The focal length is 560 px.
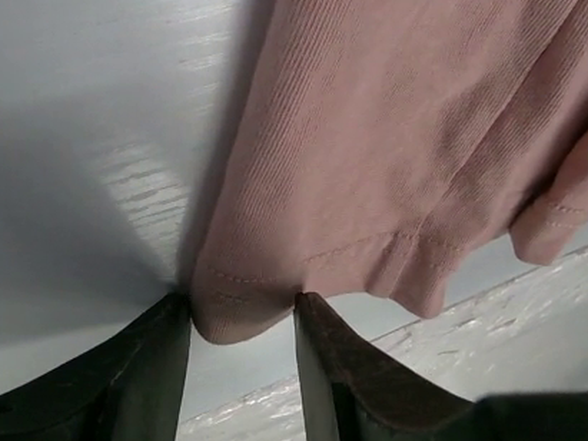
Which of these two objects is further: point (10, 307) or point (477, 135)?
point (477, 135)

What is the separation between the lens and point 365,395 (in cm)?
7.8

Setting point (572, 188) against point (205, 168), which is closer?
point (205, 168)

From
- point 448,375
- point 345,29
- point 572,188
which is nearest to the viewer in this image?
point 345,29

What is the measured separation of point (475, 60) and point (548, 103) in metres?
0.027

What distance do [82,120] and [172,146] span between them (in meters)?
0.019

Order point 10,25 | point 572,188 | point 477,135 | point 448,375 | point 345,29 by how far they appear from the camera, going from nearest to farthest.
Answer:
point 10,25, point 345,29, point 477,135, point 572,188, point 448,375

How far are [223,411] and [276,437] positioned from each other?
0.068 m

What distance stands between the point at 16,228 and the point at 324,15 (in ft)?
0.218

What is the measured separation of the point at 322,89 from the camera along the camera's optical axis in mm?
104

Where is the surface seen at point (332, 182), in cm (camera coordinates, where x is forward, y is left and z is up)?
(12.7, -0.8, 0.8)

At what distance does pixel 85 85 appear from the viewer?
0.282 feet

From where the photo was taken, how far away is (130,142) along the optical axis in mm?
99

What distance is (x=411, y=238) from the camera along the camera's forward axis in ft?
0.535

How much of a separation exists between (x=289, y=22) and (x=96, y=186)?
4.6 centimetres

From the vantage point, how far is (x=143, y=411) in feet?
0.318

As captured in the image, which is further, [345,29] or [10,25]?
[345,29]

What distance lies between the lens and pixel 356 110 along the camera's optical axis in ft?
0.376

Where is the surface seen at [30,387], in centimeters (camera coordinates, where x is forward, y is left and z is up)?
(8.1, 4.0, -2.5)

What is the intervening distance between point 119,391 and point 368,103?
73 millimetres

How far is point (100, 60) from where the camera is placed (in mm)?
84

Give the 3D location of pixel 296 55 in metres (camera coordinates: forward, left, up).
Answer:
(0.096, 0.000, 0.028)

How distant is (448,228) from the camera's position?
162mm
